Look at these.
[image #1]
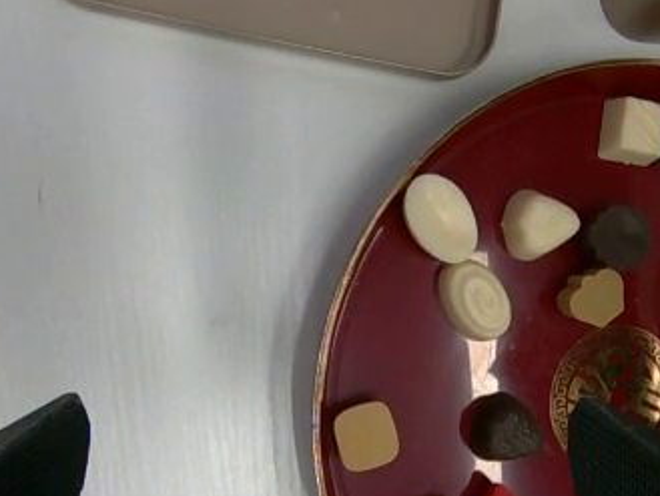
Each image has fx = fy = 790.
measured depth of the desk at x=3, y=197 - 12.0 in
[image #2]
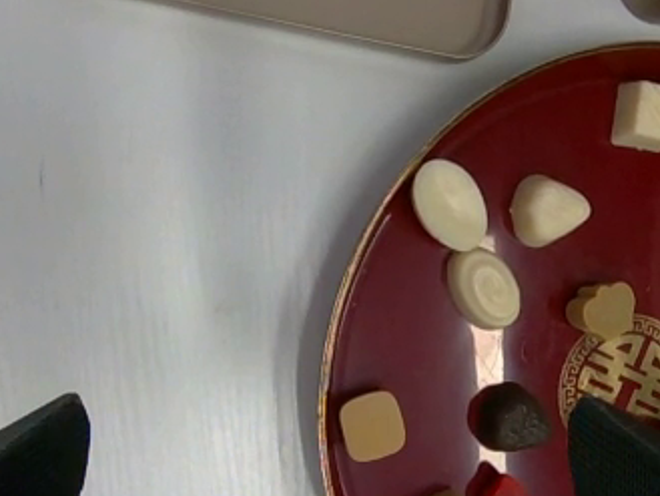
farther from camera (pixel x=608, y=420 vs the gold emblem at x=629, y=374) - the gold emblem at x=629, y=374
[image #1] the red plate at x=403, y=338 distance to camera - 13.2 in
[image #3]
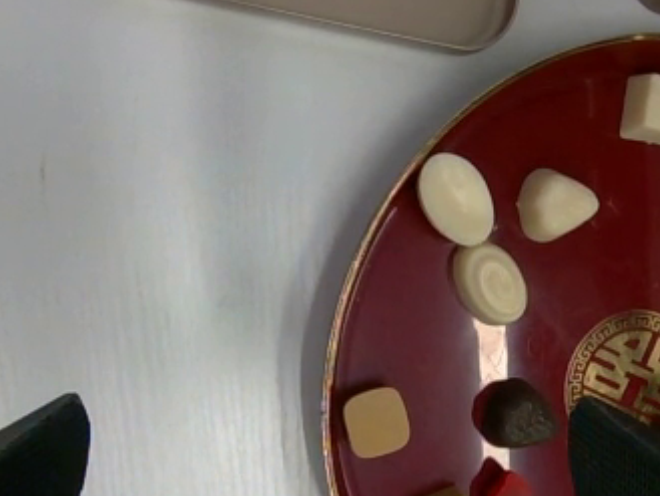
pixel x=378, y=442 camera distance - 12.4 in
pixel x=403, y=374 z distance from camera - 12.8 in
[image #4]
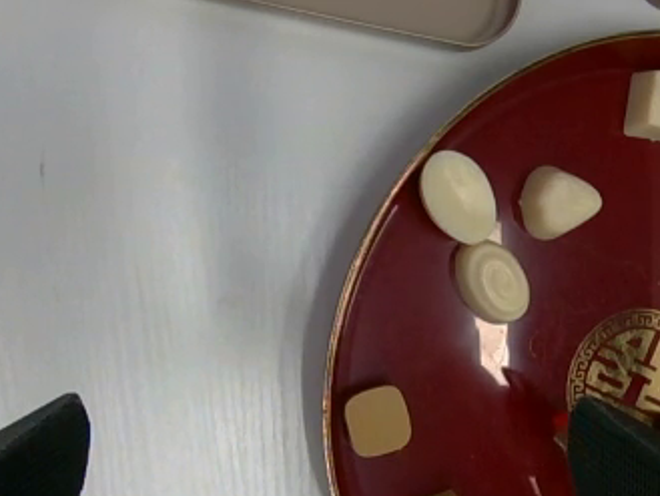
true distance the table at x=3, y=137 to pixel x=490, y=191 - 7.3 in
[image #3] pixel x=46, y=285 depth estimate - 11.7 in
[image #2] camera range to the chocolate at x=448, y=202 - 12.5 in
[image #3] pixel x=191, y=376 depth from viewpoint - 12.2 in
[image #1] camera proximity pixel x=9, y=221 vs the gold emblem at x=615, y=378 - pixel x=9, y=221
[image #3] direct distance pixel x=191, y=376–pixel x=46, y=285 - 2.5 in
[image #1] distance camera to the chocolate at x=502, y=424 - 13.0 in
